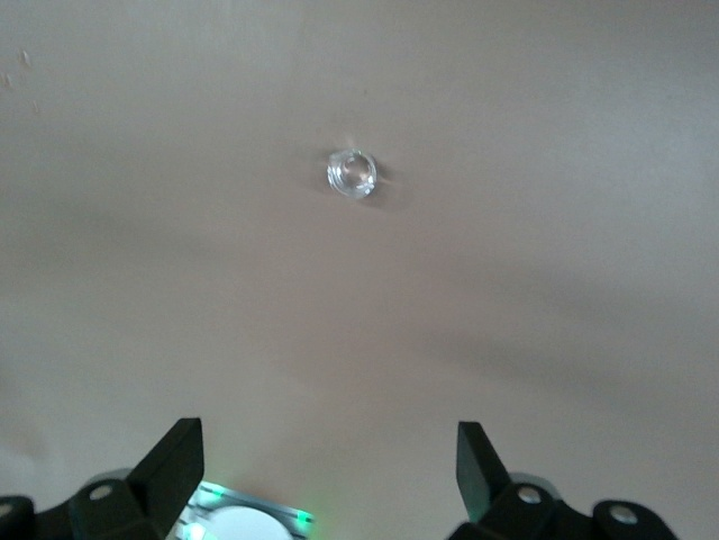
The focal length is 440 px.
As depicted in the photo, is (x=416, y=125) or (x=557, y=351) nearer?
(x=416, y=125)

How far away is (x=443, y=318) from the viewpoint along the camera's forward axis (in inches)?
21.11

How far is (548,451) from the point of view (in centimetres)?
58.3

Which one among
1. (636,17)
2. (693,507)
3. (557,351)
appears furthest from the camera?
(693,507)

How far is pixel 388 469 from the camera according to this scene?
2.015 feet

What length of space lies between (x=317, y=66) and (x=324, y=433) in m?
0.465

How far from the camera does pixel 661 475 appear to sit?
582 mm

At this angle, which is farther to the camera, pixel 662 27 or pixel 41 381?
pixel 41 381

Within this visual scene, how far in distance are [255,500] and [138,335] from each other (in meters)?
0.302

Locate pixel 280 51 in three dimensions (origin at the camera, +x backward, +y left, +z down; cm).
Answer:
(-45.7, 8.7, -23.3)

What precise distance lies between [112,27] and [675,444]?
0.843 metres

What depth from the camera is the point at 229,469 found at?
637 mm

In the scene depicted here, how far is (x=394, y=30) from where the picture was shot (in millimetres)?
442

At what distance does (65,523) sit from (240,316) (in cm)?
46.7

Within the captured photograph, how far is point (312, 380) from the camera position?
578 millimetres

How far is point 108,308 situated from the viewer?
0.570 m

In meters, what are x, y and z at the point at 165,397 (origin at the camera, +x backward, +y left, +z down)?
(-0.606, 0.275, 0.176)

